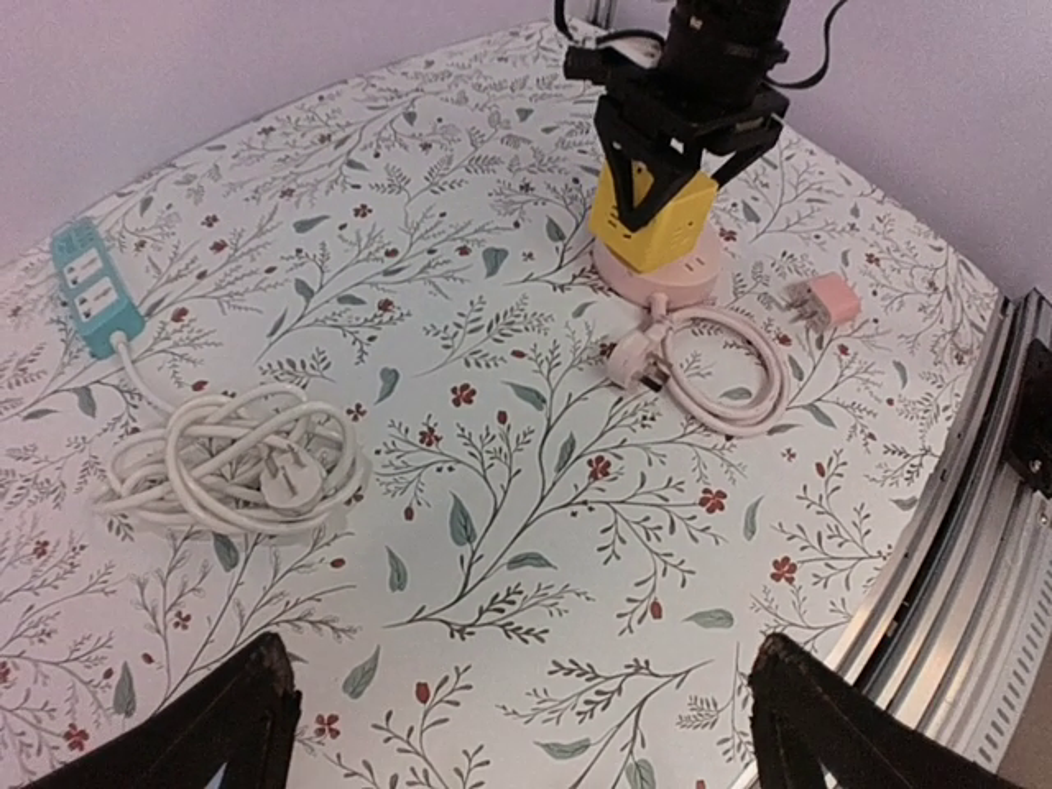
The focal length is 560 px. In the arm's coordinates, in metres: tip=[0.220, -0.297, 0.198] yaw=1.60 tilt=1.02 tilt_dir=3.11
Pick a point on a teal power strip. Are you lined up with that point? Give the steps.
Teal power strip: pixel (104, 311)
Where the gripper would land if it went straight down: (489, 698)
Offset right in the image ≈ -0.296 m
Offset up in the image ≈ 0.222 m
Image right, in the arm's axes = (cos(yaw), sin(yaw)) = (cos(1.60), sin(1.60)) = (-0.029, 1.000)
Image up, in the arm's axes = (-sin(yaw), cos(yaw)) = (-1.000, -0.029)
Move = offset right * image right + offset up * image up = -0.296 * (-0.029, 1.000) + 0.222 * (-1.000, -0.029) = (-0.213, -0.302) m
New position = tip + move = (0.220, -0.297) + (-0.213, -0.302) = (0.007, -0.599) m
Length of the move = sqrt((-0.213)^2 + (-0.302)^2) = 0.370 m
Lined up (within 0.02 m)? 0.370 >= 0.02, so no
